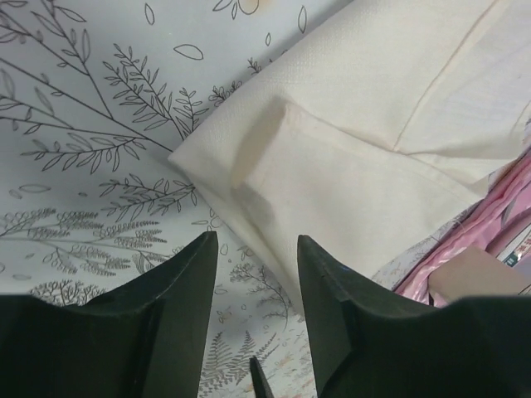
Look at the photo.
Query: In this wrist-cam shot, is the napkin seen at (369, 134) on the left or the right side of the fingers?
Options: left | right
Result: right
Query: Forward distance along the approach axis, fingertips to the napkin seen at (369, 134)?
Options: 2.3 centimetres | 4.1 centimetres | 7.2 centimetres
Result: 7.2 centimetres
